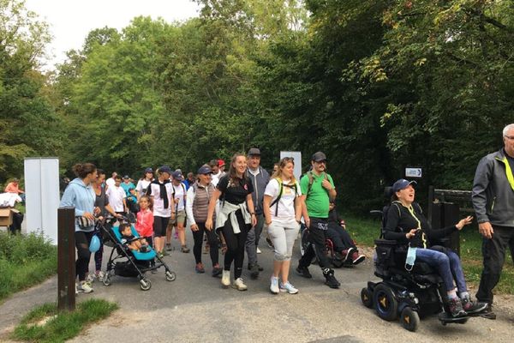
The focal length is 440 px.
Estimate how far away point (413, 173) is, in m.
7.934
